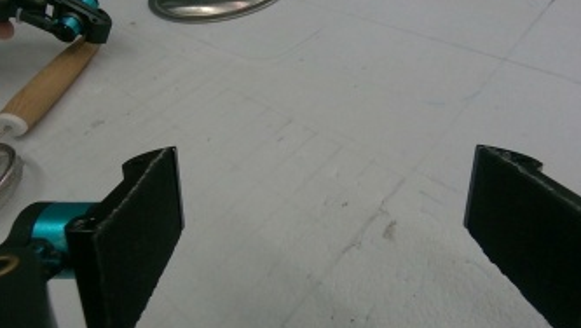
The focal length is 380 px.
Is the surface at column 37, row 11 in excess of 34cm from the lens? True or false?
false
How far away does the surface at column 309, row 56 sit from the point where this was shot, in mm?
Looks like 282mm.
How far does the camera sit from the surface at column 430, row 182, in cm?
It's about 19.1cm away.
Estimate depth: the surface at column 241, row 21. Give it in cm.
Approximately 33.1cm.
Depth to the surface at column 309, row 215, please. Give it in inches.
Depth: 7.3in.
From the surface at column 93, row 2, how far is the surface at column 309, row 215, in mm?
252mm or so.
